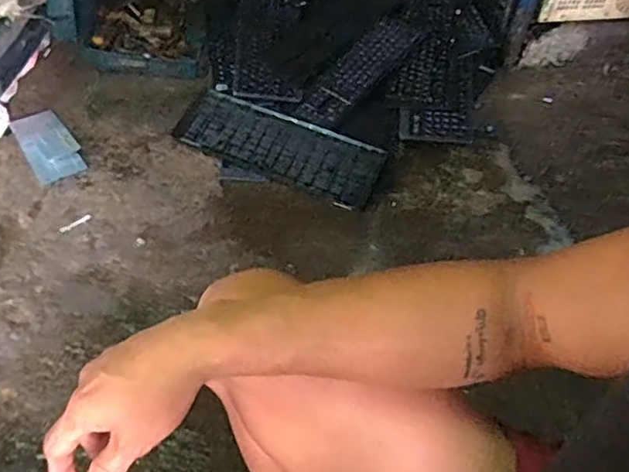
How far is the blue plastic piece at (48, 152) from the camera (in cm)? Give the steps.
Edge pixels: (32, 114), (66, 177)
True size ≈ 15.3 cm
Size in pixels = √((66 − 32)² + (177 − 114)²) = 72 px
Focal length ≈ 600 px
Depth = focal length × true size ÷ size in pixels = 600 × 15.3 ÷ 72 = 127.5 cm
